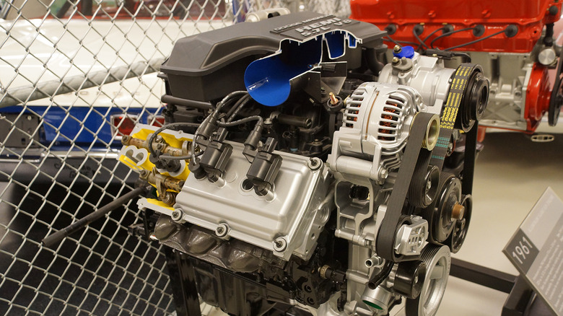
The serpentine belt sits one hundred forty-eight centimetres from the camera.
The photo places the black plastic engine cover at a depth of one hundred fifty-three centimetres.
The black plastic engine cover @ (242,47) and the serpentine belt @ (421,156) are forty-eight centimetres apart.
